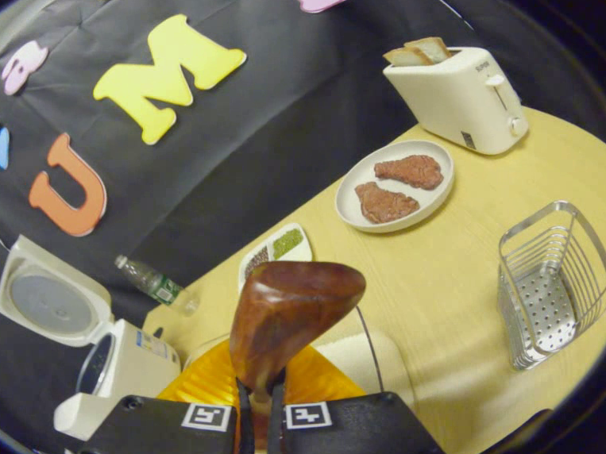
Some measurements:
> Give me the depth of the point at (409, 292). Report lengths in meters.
0.260 m.
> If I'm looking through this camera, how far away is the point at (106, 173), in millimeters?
515 mm.
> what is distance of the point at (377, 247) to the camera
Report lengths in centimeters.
34.3 cm.
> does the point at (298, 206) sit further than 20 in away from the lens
Yep.
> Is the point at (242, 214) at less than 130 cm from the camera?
Yep.
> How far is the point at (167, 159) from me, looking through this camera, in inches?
21.6 in.
